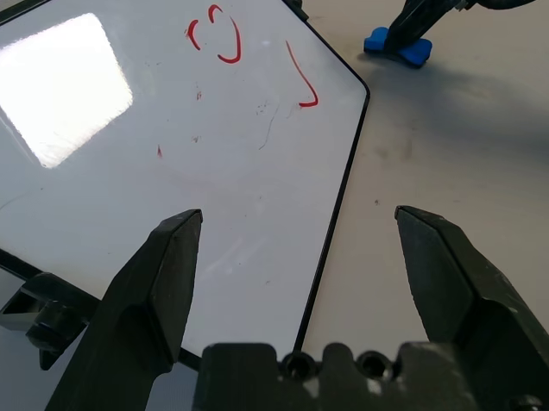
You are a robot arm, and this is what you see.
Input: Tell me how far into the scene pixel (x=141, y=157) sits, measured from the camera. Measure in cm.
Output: Estimated at 17.4 cm.
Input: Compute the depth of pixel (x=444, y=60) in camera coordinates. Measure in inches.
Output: Depth: 15.5 in.
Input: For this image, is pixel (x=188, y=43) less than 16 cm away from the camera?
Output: no
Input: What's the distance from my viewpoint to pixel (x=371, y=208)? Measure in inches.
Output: Pixel (x=371, y=208) sits about 9.8 in away.
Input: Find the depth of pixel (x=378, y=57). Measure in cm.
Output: 40.5 cm or so.
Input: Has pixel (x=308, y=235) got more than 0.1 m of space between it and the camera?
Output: yes
